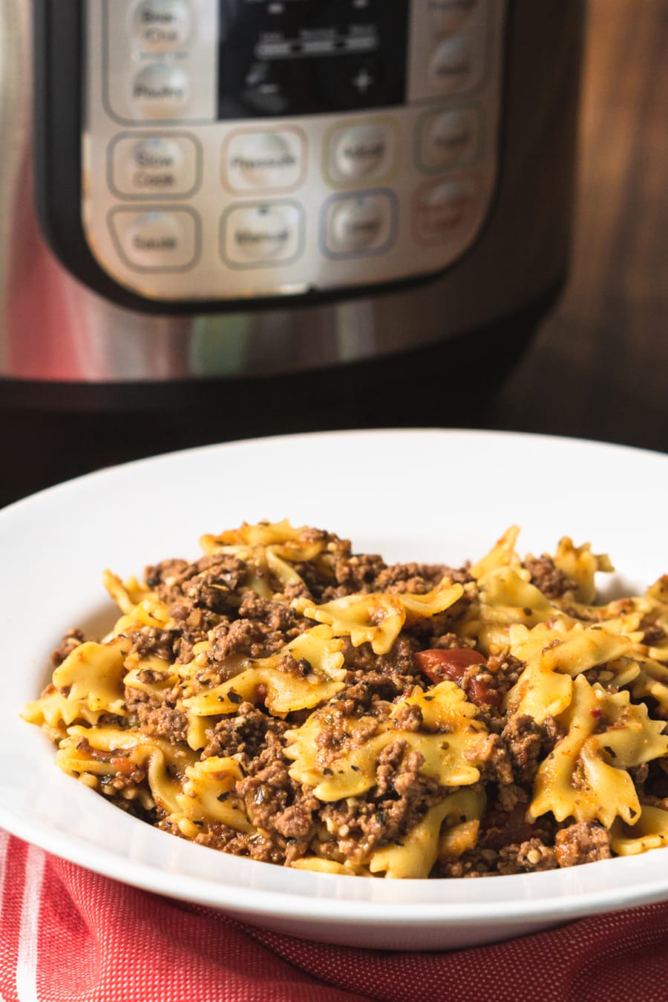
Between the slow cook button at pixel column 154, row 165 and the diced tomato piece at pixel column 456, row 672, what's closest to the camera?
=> the diced tomato piece
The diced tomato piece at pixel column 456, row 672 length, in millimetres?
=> 20 mm
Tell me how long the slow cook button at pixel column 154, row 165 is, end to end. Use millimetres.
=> 22 mm
